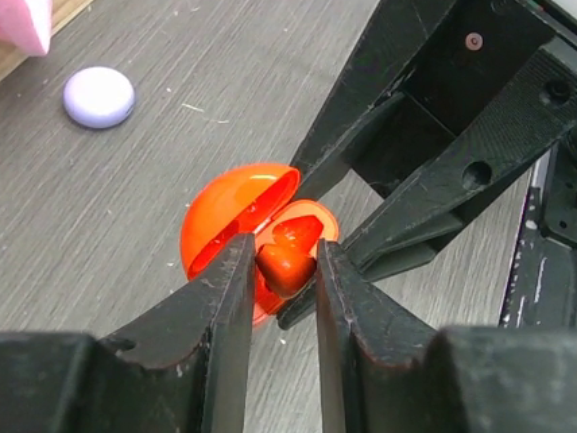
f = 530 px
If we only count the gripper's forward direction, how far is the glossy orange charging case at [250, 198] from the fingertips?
16 mm
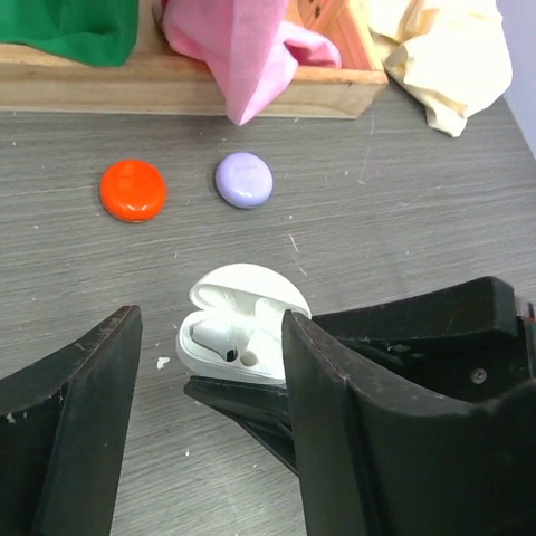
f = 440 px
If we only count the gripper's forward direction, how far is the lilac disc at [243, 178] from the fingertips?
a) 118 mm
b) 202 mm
b) 202 mm
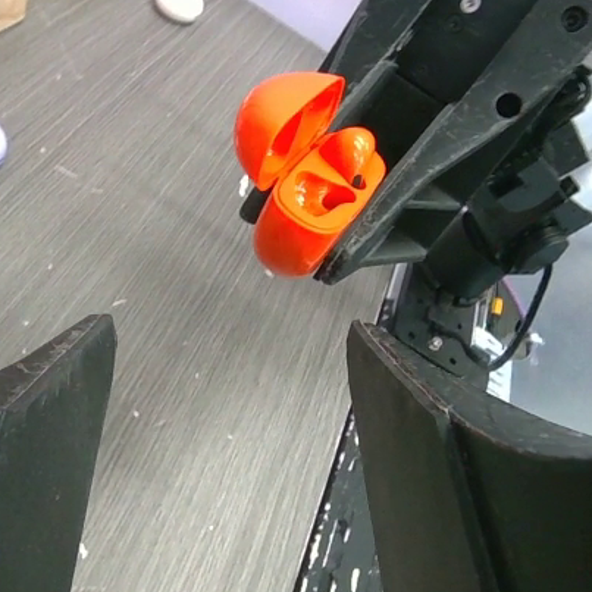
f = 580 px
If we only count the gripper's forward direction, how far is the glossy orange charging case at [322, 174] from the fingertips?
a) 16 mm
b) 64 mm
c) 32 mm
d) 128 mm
c) 32 mm
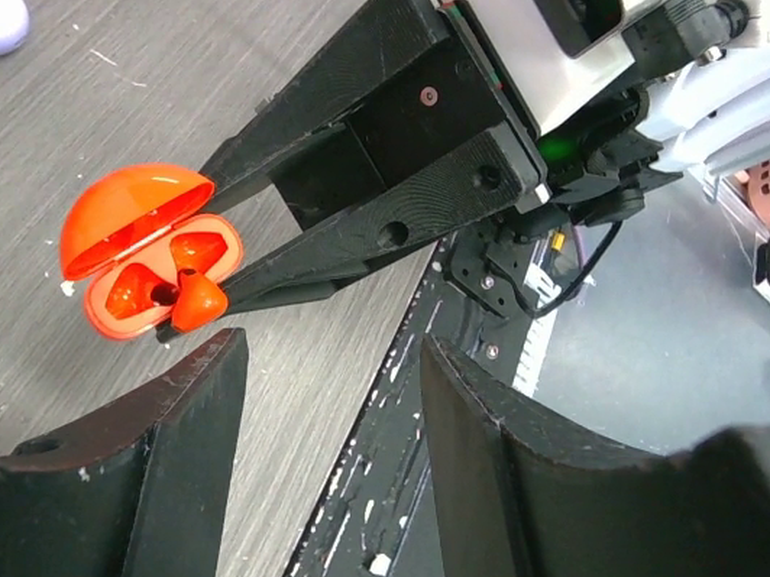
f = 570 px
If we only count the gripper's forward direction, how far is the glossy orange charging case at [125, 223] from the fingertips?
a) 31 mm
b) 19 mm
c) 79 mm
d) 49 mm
b) 19 mm
